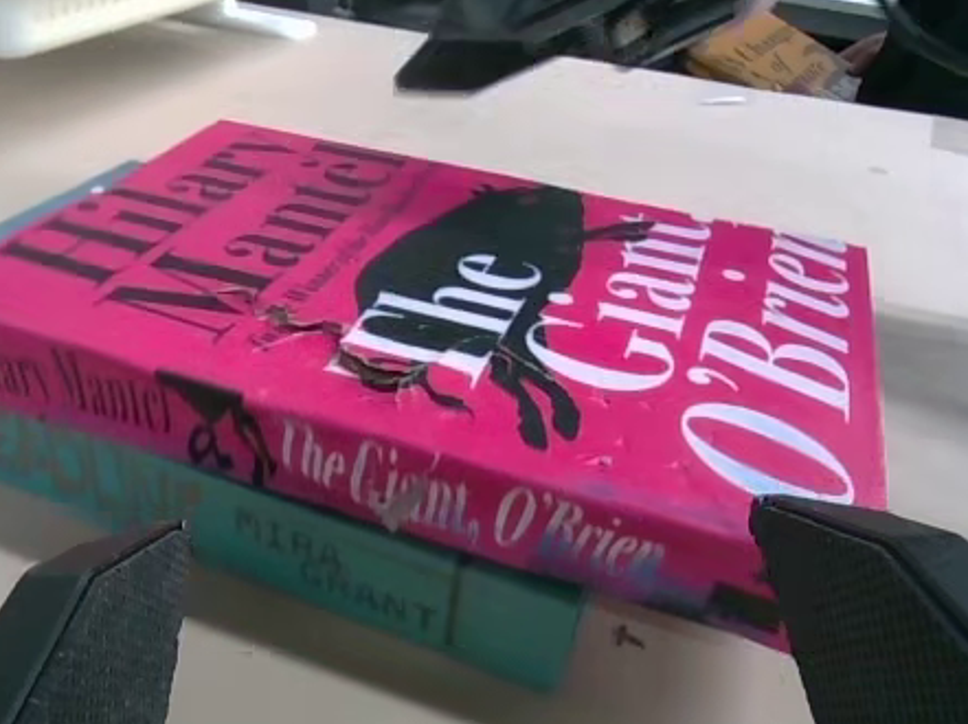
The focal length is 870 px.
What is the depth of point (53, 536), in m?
0.230
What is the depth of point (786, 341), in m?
0.227
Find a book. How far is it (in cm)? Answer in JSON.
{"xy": [556, 382], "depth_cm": 20.3}
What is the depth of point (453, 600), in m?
0.199
